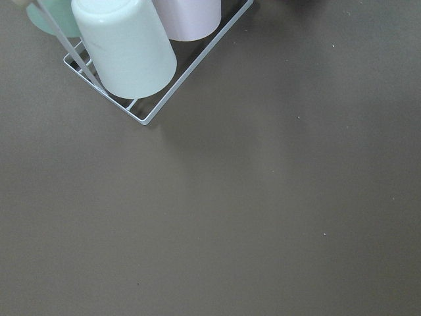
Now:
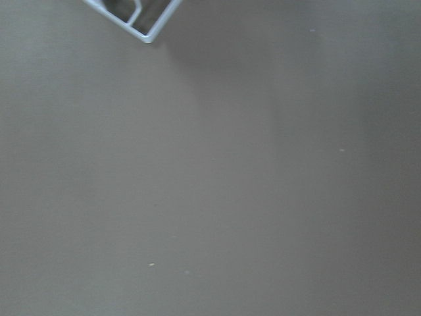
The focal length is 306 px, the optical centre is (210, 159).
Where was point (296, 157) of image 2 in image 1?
[281, 240]
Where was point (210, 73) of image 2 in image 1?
[200, 155]
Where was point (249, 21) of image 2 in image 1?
[239, 107]
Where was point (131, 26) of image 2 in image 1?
[129, 110]
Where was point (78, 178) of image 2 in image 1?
[68, 252]
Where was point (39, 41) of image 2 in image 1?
[45, 120]
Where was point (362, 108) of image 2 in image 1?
[346, 194]
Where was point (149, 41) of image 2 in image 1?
[145, 123]
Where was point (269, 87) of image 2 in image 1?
[256, 169]
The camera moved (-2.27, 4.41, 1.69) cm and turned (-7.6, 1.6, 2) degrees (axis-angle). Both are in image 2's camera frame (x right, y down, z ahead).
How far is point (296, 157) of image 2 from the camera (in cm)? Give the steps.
In image 1: (281, 240)
Lens distortion: small
Without the rotation = (281, 240) rotated by (7.6, -1.6, -2) degrees = (272, 195)
Disparity in y = 195 - 157 = 38 px
Pixels from centre = 195 - 159 = 36 px
Depth = (focal length * move down - pixels from centre * move ahead) / disparity = (306 * 4.41 - 36 * 1.69) / 38 = (1349.46 - 60.84) / 38 = 1288.62 / 38 = 33.9 cm
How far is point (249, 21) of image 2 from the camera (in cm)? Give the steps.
In image 1: (239, 107)
Lens distortion: small
Without the rotation = (239, 107) rotated by (7.6, -1.6, -2) degrees = (229, 63)
Disparity in y = 63 - 21 = 42 px
Pixels from centre = 63 - 159 = -96 px
Depth = (focal length * move down - pixels from centre * move ahead) / disparity = (306 * 4.41 - (-96) * 1.69) / 42 = (1349.46 - (-162.24)) / 42 = 1511.7 / 42 = 36.0 cm
